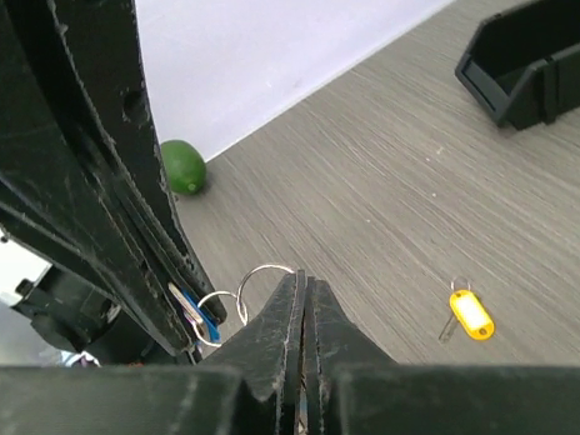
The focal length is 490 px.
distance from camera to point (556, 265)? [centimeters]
39.7 cm.
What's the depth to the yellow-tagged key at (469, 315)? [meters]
0.393 m.
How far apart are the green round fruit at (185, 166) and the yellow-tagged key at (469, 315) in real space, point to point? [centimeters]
39.3 cm.
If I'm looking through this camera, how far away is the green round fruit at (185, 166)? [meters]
0.628 m.
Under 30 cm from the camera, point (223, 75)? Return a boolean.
False
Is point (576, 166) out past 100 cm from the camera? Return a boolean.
False
